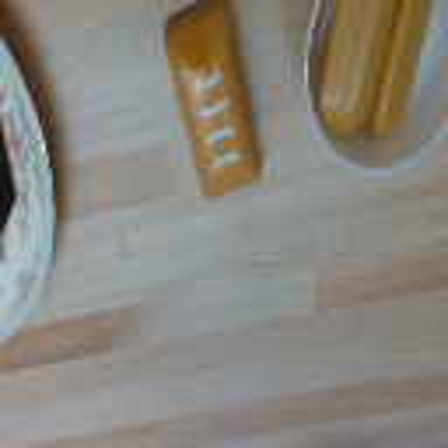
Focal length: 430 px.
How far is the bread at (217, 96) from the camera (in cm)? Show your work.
Physical size ≈ 4.8 cm
Edges: (180, 105), (245, 91)
Size in the image = √((245 - 180)² + (105 - 91)²) = 66 px
Distance = focal length · physical size / size in the image = 430 · 4.8 / 66 = 31.3 cm
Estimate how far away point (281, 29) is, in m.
0.317
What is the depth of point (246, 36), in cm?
31.8
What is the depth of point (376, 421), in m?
0.444
